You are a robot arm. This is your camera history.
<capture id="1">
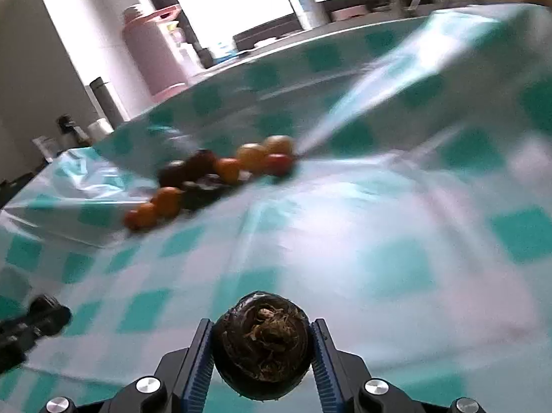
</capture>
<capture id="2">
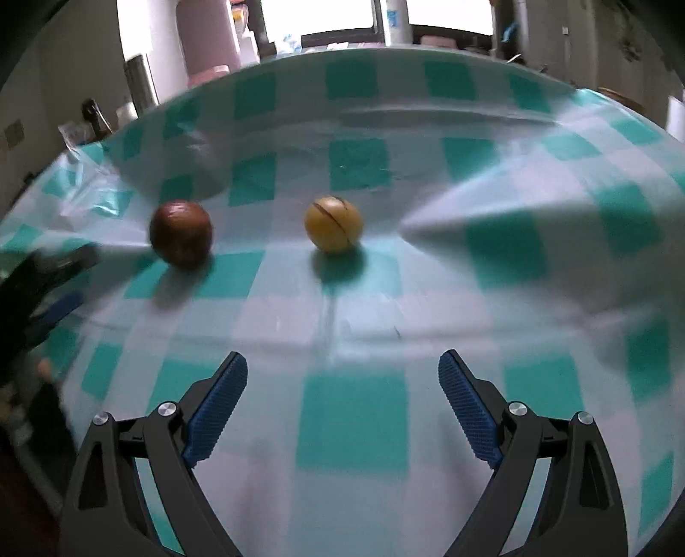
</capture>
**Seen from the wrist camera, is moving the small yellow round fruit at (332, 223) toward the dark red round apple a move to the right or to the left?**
Left

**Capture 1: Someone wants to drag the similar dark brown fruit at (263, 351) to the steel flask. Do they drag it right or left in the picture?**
Left

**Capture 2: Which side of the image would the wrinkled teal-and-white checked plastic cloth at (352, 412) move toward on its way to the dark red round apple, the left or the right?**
Left

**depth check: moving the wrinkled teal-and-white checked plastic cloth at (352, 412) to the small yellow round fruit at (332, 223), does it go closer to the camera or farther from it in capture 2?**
Farther

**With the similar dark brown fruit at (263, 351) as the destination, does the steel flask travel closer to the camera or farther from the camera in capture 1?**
Closer

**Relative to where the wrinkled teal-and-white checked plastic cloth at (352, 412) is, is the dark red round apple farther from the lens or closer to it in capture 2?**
Farther

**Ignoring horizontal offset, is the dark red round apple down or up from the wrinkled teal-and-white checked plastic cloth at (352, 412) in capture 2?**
Up

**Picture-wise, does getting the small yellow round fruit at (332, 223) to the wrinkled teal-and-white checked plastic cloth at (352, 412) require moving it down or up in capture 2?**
Down

